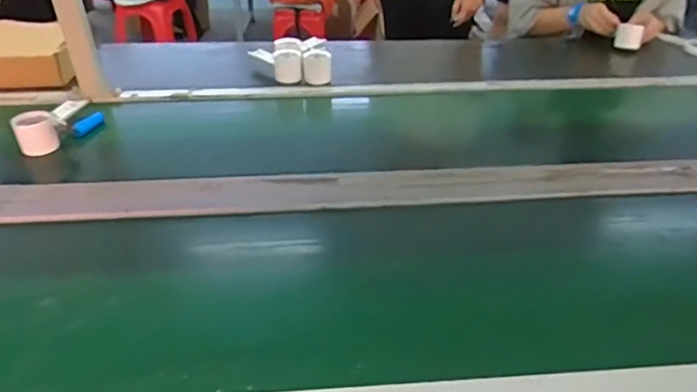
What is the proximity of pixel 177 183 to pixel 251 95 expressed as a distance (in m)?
0.40

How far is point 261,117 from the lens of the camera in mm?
1177

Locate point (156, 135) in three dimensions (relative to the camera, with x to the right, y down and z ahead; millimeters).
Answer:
(-405, -127, 1144)

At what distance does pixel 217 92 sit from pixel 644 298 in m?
0.95

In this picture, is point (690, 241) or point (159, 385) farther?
point (690, 241)

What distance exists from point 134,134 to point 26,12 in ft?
2.63

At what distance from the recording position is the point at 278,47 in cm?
125.0

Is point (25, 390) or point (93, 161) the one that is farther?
point (93, 161)

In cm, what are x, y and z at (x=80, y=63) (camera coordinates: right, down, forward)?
(-53.2, -26.4, 107.6)

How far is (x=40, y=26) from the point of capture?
1.15 metres

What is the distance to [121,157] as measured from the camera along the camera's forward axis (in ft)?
3.78

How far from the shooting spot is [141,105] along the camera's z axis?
1.11 m

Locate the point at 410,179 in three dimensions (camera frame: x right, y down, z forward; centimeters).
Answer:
(9.2, -2.5, 81.0)

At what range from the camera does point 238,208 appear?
0.83 m

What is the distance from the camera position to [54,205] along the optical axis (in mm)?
805

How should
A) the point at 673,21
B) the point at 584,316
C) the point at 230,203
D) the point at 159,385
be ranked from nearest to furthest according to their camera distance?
1. the point at 159,385
2. the point at 230,203
3. the point at 584,316
4. the point at 673,21

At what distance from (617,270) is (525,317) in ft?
0.87

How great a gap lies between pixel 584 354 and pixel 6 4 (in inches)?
71.05

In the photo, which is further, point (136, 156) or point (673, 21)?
point (673, 21)

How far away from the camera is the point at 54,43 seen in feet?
3.68

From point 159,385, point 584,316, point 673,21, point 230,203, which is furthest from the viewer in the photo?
point 673,21

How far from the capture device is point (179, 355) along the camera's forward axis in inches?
21.95

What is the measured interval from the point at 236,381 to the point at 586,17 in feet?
4.91
